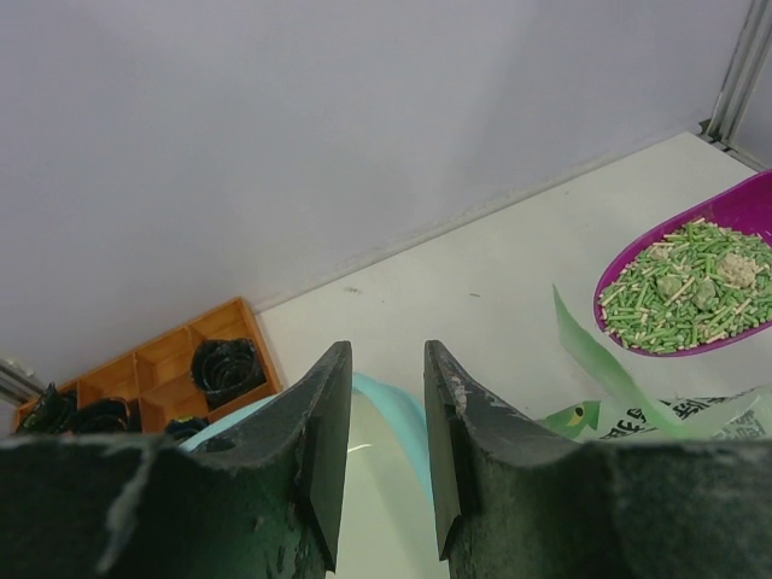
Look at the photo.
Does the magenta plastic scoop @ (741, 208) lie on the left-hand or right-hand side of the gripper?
right
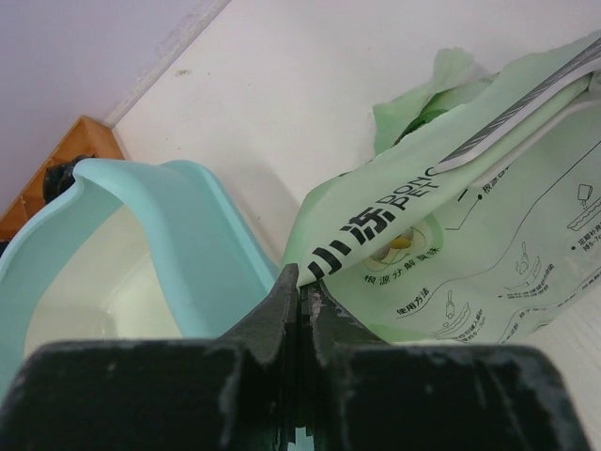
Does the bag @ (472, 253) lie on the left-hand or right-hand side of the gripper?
right
